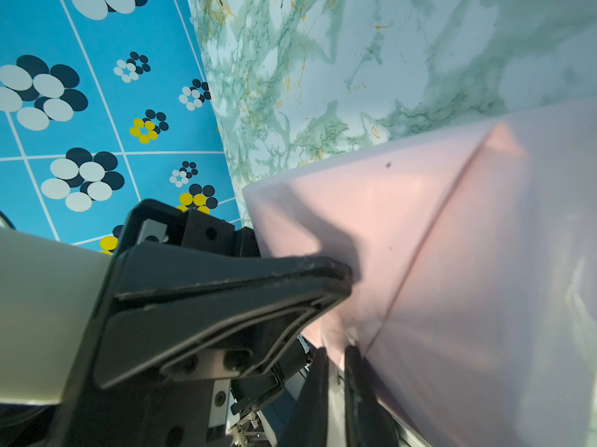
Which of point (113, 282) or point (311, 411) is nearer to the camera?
point (311, 411)

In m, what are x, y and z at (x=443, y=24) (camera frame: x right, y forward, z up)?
(0.090, 0.140, 0.117)

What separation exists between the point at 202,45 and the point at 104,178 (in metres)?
0.314

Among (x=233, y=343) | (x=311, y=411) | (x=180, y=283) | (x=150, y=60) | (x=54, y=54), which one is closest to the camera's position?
(x=311, y=411)

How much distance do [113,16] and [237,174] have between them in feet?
1.130

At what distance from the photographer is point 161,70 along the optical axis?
0.567 m

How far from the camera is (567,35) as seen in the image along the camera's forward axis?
3.78 inches

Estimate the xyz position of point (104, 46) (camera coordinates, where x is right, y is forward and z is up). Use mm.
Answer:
(-355, 521, 311)

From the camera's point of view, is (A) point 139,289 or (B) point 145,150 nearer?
(A) point 139,289

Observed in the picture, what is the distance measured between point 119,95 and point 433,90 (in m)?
0.603

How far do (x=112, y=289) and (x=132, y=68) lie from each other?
1.966 ft

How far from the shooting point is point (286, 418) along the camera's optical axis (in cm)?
63.0

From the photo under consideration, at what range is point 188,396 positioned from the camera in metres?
0.112

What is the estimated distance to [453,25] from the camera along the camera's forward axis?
13.5cm

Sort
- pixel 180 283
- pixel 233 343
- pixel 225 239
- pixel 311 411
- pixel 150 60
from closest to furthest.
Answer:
pixel 311 411
pixel 180 283
pixel 233 343
pixel 225 239
pixel 150 60

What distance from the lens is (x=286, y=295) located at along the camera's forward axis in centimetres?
7.4

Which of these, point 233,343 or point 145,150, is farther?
point 145,150

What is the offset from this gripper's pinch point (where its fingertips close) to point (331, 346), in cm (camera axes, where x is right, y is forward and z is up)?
(0.0, 0.8, 0.1)

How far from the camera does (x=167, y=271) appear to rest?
94mm

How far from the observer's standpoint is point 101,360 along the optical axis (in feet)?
0.297

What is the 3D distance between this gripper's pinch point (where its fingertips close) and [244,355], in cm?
4.4

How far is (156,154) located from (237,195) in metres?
0.190

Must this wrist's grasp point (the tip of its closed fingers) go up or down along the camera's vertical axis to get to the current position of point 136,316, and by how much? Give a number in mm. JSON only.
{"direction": "up", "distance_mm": 20}

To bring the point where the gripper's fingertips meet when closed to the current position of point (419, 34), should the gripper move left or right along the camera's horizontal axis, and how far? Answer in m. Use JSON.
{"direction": "right", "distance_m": 0.067}

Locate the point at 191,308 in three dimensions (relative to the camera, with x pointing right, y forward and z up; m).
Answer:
(-0.032, 0.084, -0.025)

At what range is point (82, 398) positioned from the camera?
0.088 metres

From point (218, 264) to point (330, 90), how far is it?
0.213 meters
